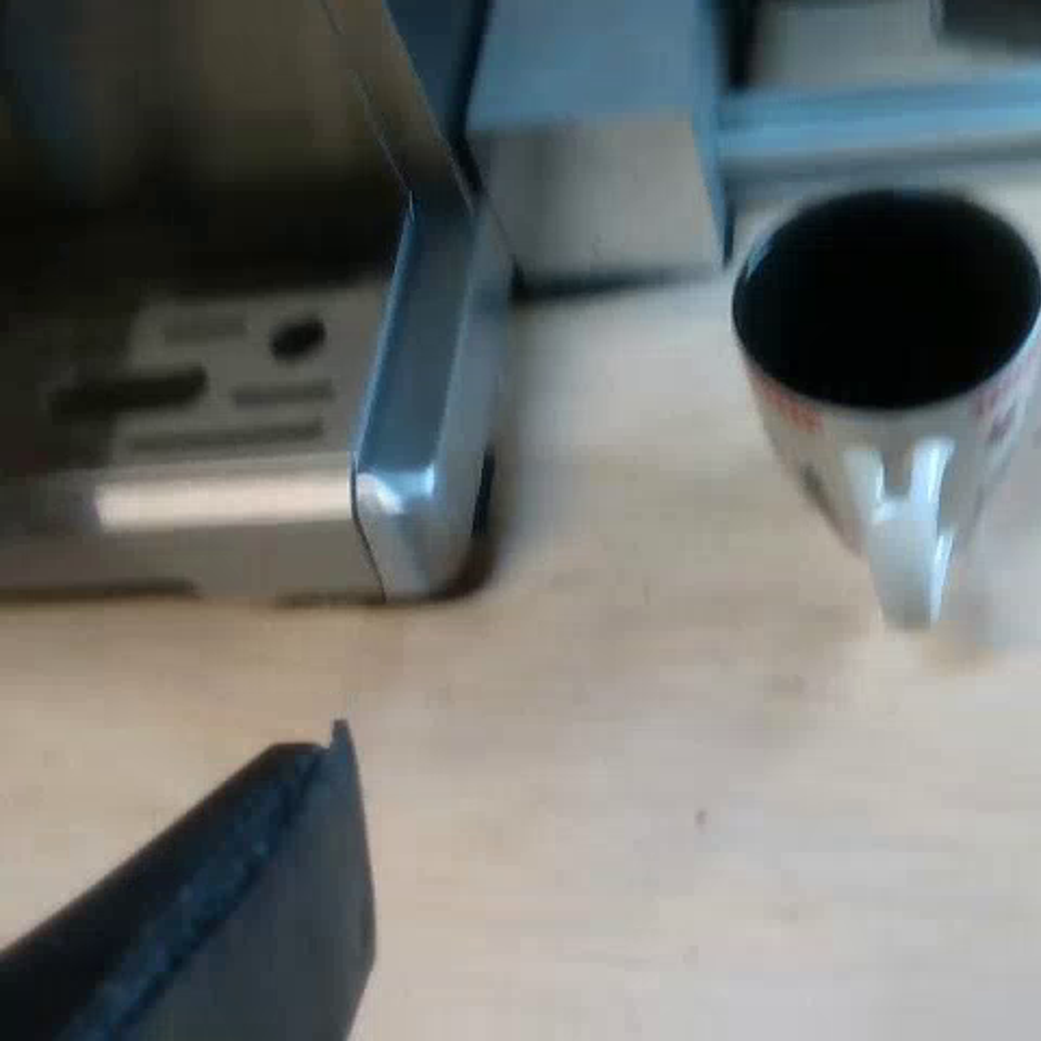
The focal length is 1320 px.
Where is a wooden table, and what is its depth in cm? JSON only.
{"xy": [651, 716], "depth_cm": 40.8}
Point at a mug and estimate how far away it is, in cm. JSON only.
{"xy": [890, 369], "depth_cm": 41.1}
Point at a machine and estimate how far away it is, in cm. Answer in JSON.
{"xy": [423, 434], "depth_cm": 41.8}
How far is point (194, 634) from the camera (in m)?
0.453
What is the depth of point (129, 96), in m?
0.430
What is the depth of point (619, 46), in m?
0.456
